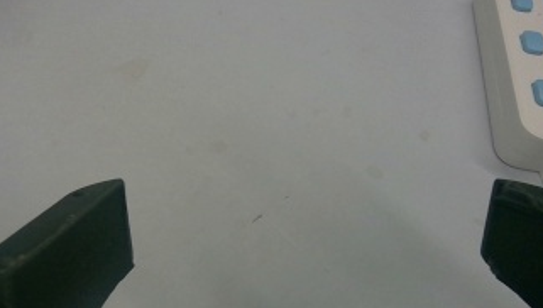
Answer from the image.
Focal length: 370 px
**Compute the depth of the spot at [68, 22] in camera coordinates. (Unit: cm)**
27.7 centimetres from the camera.

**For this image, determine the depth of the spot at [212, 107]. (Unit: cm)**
Approximately 23.0 centimetres.

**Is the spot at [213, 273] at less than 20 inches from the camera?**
yes

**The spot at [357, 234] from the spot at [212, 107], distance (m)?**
~0.116 metres

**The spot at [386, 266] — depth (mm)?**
The spot at [386, 266] sits about 173 millimetres away.

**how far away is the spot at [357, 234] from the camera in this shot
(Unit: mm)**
Maybe 182 millimetres.

